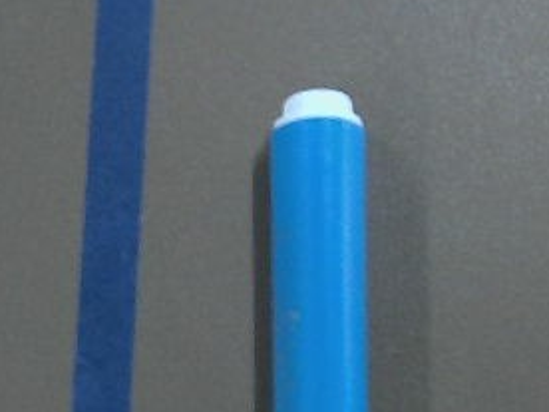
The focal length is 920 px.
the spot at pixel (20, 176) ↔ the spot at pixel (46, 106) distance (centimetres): 1.3
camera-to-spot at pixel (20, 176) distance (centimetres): 16.3
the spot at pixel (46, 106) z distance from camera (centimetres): 16.5
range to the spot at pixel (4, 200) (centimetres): 16.2
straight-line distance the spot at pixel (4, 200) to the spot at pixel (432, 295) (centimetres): 7.7
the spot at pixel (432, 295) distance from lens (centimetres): 16.2
